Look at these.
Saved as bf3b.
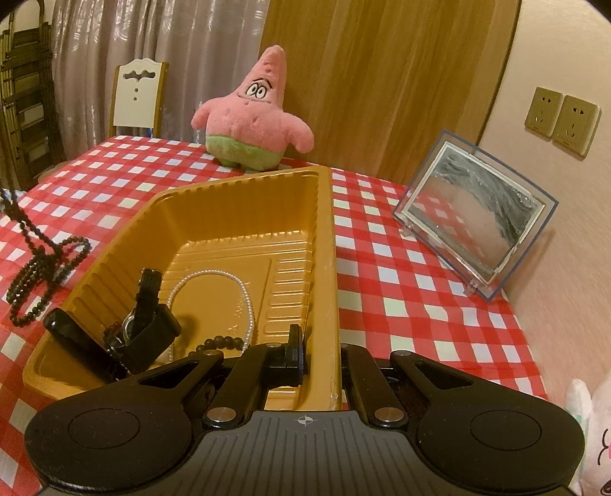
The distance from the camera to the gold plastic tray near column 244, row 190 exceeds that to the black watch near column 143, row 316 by 13.5 centimeters.
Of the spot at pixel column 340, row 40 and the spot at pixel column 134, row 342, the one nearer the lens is the spot at pixel column 134, row 342.
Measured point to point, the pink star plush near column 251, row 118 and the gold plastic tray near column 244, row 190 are 21.6 centimeters apart.
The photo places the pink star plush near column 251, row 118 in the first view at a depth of 43.2 centimeters.
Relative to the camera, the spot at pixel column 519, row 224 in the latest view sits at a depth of 29.8 centimeters.
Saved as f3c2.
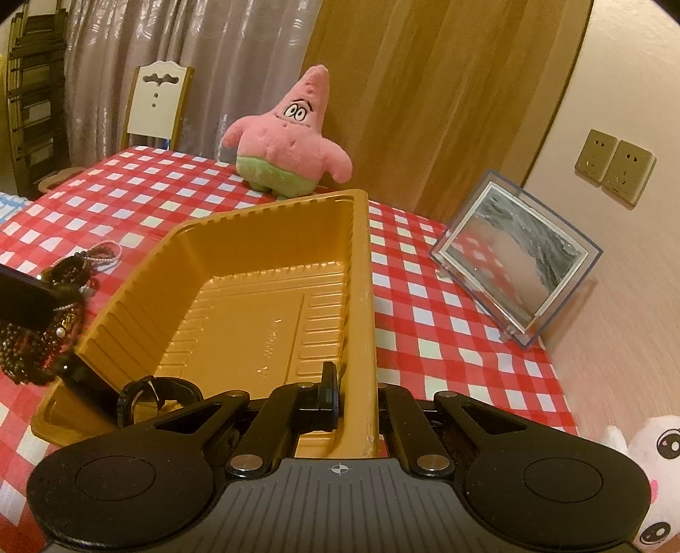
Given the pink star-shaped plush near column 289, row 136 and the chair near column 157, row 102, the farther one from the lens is the chair.
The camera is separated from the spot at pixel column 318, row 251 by 29.4 centimeters.
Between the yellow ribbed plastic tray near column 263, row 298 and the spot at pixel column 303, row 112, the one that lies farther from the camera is the spot at pixel column 303, row 112.
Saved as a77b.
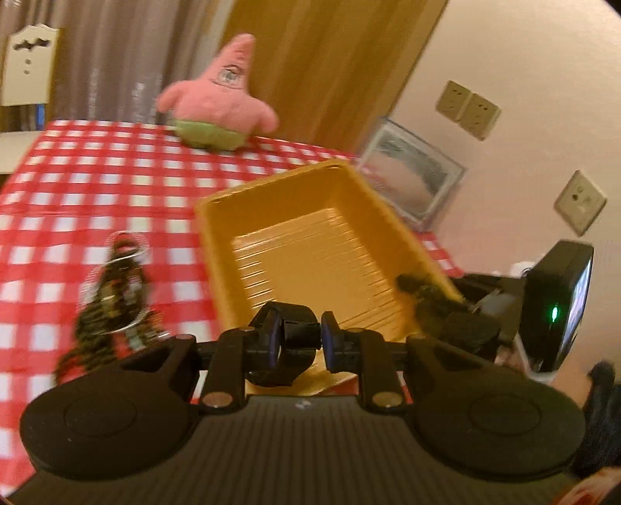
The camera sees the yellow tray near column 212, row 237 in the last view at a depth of 31.7 centimeters.
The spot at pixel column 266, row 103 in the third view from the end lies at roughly 44.2 centimeters from the camera.
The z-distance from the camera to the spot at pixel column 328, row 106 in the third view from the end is 51.6 centimeters.
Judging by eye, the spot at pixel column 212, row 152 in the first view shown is 49.3 centimeters from the camera.
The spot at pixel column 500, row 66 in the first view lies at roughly 38.9 centimeters from the camera.
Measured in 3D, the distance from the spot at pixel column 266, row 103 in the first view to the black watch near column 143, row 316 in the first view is 42.4 centimeters.
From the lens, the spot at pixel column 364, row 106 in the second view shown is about 53.9 centimeters away.
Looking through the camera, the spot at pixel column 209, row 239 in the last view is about 31.0 centimeters away.
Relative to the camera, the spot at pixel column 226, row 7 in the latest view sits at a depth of 45.4 centimeters.
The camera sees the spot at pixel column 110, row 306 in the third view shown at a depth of 21.9 centimeters.
